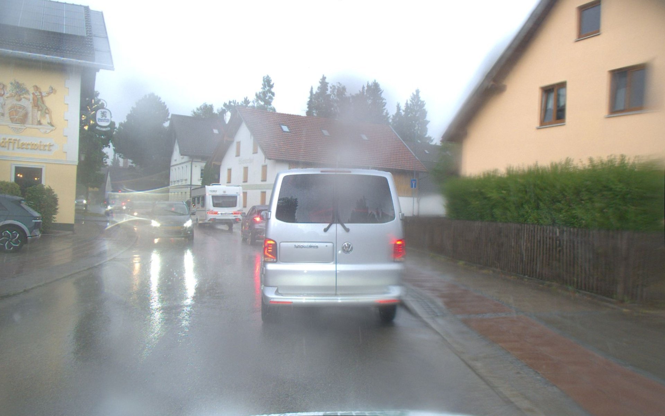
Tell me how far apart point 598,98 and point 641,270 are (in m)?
8.74

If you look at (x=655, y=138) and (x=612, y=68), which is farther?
(x=612, y=68)

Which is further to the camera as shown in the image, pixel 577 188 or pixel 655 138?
pixel 655 138

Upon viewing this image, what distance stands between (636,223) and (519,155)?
33.7ft

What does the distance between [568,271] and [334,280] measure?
529 centimetres

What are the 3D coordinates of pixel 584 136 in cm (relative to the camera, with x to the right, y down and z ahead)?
(708, -186, 1605)

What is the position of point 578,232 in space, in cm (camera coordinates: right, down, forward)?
(413, 45, 958)

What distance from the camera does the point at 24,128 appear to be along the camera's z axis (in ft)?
74.9

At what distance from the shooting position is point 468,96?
64.0ft

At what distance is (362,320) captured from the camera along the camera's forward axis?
6546 mm

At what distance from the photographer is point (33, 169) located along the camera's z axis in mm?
23017

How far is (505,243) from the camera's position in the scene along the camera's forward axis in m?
12.1

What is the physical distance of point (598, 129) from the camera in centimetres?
1561

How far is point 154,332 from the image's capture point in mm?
6864

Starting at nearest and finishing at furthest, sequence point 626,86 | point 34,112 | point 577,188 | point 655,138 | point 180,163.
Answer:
point 577,188, point 655,138, point 626,86, point 34,112, point 180,163

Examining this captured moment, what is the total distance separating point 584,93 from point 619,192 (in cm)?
832

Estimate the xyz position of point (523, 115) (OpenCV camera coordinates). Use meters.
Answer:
(6.04, -2.74, 18.19)

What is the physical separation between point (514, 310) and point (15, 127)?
21.9m

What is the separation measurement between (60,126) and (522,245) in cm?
1982

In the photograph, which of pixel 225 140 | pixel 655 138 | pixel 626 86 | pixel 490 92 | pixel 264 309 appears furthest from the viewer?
pixel 225 140

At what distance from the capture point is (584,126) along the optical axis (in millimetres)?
16050

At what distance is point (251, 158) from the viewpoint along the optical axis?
4794 cm

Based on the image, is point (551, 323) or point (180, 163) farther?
point (180, 163)
